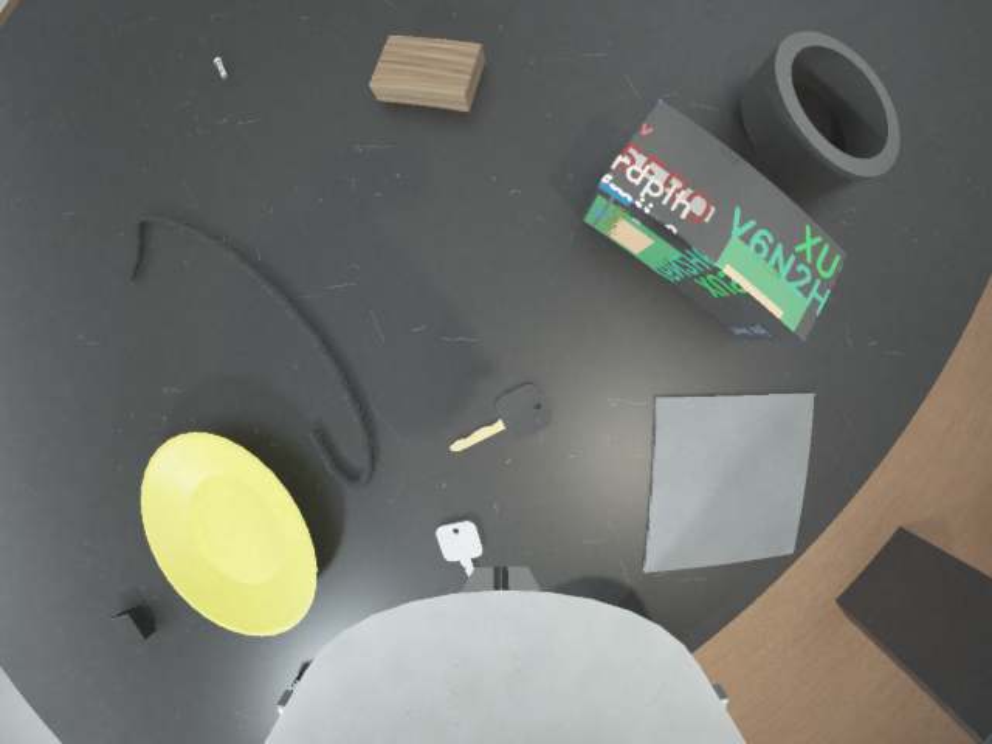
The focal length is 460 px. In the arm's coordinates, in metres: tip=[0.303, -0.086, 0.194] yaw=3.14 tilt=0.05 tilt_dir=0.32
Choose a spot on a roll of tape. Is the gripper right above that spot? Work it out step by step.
Roll of tape: pixel (845, 98)
Spot straight below the gripper: (509, 467)
Error right in the picture ≈ 0.231 m
Error up in the picture ≈ 0.235 m
Picture right, in the arm's axes = (cos(yaw), sin(yaw)) = (cos(3.14), sin(3.14)) = (-1.000, 0.002)
Picture up, in the arm's axes = (-sin(yaw), cos(yaw)) = (-0.002, -1.000)
Move = error right · picture right + error up · picture up = 0.231 · (-1.000, 0.002) + 0.235 · (-0.002, -1.000) = (-0.231, -0.235) m
New position = tip + move = (0.303, -0.086) + (-0.231, -0.235) = (0.072, -0.321) m
Distance to move = √((-0.231)² + (-0.235)²) = 0.330 m
Lined up (within 0.02 m)? 0.330 ≥ 0.02, so no
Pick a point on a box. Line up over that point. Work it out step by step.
Box: pixel (716, 230)
Spot straight below the gripper: (509, 467)
Error right in the picture ≈ 0.092 m
Error up in the picture ≈ 0.118 m
Picture right, in the arm's axes = (cos(yaw), sin(yaw)) = (cos(3.14), sin(3.14)) = (-1.000, 0.002)
Picture up, in the arm's axes = (-sin(yaw), cos(yaw)) = (-0.002, -1.000)
Move = error right · picture right + error up · picture up = 0.092 · (-1.000, 0.002) + 0.118 · (-0.002, -1.000) = (-0.092, -0.118) m
New position = tip + move = (0.303, -0.086) + (-0.092, -0.118) = (0.211, -0.204) m
Distance to move = √((-0.092)² + (-0.118)²) = 0.150 m
Lined up before moving (within 0.02 m)? 0.150 ≥ 0.02, so no
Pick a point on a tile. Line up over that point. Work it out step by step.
Tile: pixel (727, 478)
Spot straight below the gripper: (509, 467)
Error right in the picture ≈ 0.130 m
Error up in the picture ≈ -0.011 m
Picture right, in the arm's axes = (cos(yaw), sin(yaw)) = (cos(3.14), sin(3.14)) = (-1.000, 0.002)
Picture up, in the arm's axes = (-sin(yaw), cos(yaw)) = (-0.002, -1.000)
Move = error right · picture right + error up · picture up = 0.130 · (-1.000, 0.002) + (-0.011) · (-0.002, -1.000) = (-0.130, 0.011) m
New position = tip + move = (0.303, -0.086) + (-0.130, 0.011) = (0.173, -0.075) m
Distance to move = √((-0.130)² + 0.011²) = 0.130 m
Lined up before moving (within 0.02 m)? 0.130 ≥ 0.02, so no
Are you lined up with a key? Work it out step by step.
Key: pixel (515, 416)
Spot straight below the gripper: (509, 467)
Error right in the picture ≈ 0.003 m
Error up in the picture ≈ 0.030 m
Picture right, in the arm's axes = (cos(yaw), sin(yaw)) = (cos(3.14), sin(3.14)) = (-1.000, 0.002)
Picture up, in the arm's axes = (-sin(yaw), cos(yaw)) = (-0.002, -1.000)
Move = error right · picture right + error up · picture up = 0.003 · (-1.000, 0.002) + 0.030 · (-0.002, -1.000) = (-0.003, -0.030) m
New position = tip + move = (0.303, -0.086) + (-0.003, -0.030) = (0.300, -0.116) m
Distance to move = √((-0.003)² + (-0.030)²) = 0.030 m
Lined up (within 0.02 m)? 0.030 ≥ 0.02, so no
